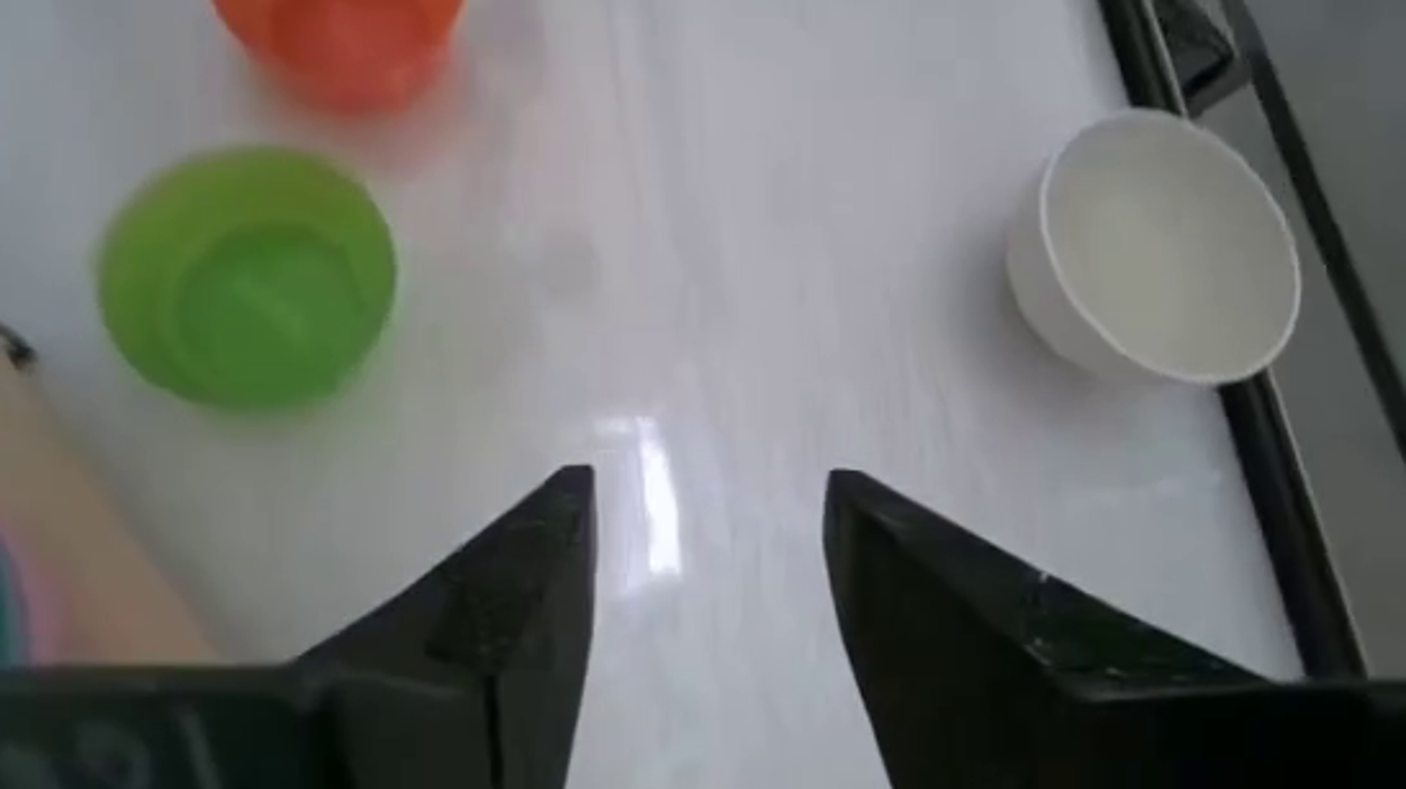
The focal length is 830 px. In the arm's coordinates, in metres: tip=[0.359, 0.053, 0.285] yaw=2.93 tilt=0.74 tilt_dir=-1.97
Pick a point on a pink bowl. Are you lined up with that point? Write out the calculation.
Pink bowl: at (19, 610)
Going straight down, the gripper lands at: (550, 623)
Offset right in the image ≈ -0.157 m
Offset up in the image ≈ -0.005 m
Image right, in the arm's axes = (cos(yaw), sin(yaw)) = (cos(2.93), sin(2.93)) = (-0.978, 0.210)
Image up, in the arm's axes = (-sin(yaw), cos(yaw)) = (-0.210, -0.978)
Move = offset right · image right + offset up · image up = -0.157 · (-0.978, 0.210) + (-0.005) · (-0.210, -0.978) = (0.155, -0.028) m
Goal = tip + move = (0.359, 0.053) + (0.155, -0.028) = (0.514, 0.025) m
Distance to move = √(0.155² + (-0.028)²) = 0.158 m
Lined up (within 0.02 m)? 0.158 ≥ 0.02, so no
